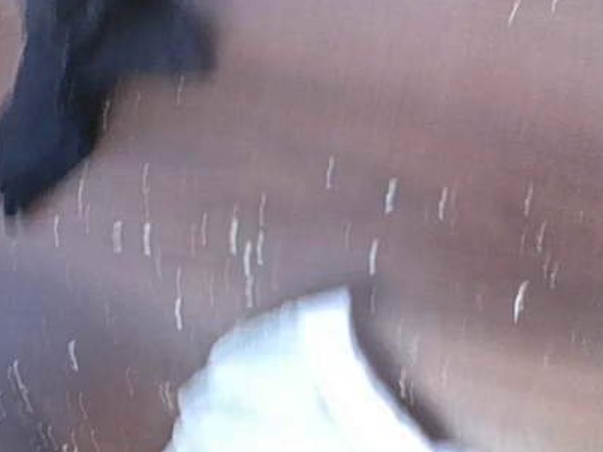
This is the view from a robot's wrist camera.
How much is the distance from point (322, 331) to point (427, 249)?
(A) 52 mm (B) 31 mm (C) 88 mm
A
Distance from point (24, 205) to point (207, 126)?
(A) 129 mm (B) 197 mm (C) 55 mm (D) 84 mm
A
What's the 3D distance point (540, 448) to point (572, 358)?
(A) 21 mm (B) 37 mm
B
What depth does the camera see point (24, 205) at?
(A) 84 mm (B) 270 mm (C) 150 mm
B
Does point (540, 448) lie beyond 120 mm of the camera?
(A) No (B) Yes
B
How far away from the viewer does point (207, 126) sit?
(A) 395 mm (B) 235 mm
B
From this vantage point, how far off is point (322, 331)?
(A) 189 mm (B) 567 mm (C) 328 mm (D) 109 mm
A
point (350, 98) vs point (572, 358), which is further away
(A) point (350, 98) (B) point (572, 358)
A
